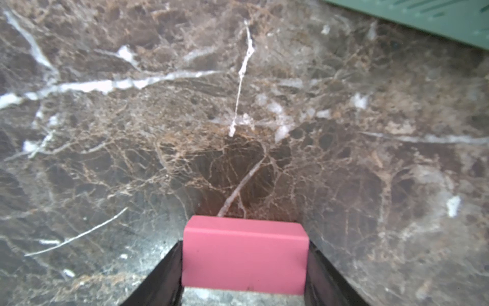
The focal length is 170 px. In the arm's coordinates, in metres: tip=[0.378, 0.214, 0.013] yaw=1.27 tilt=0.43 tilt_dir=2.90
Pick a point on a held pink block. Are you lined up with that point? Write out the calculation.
Held pink block: at (244, 265)
Where the gripper would land: (243, 251)
Offset right in the picture ≈ 0.001 m
Offset up in the picture ≈ 0.001 m
Picture right, in the arm's axes = (cos(yaw), sin(yaw)) = (cos(1.27), sin(1.27)) = (0.296, 0.955)
Picture up, in the arm's axes = (-sin(yaw), cos(yaw)) = (-0.955, 0.296)
Move = offset right × picture right + offset up × picture up = 0.001 × (0.296, 0.955) + 0.001 × (-0.955, 0.296) = (-0.001, 0.001) m
Goal = tip + move = (0.378, 0.214) + (-0.001, 0.001) = (0.377, 0.215) m
Distance to move = √((-0.001)² + 0.001²) = 0.001 m
Lined up (within 0.02 m)? 0.001 < 0.02, so yes
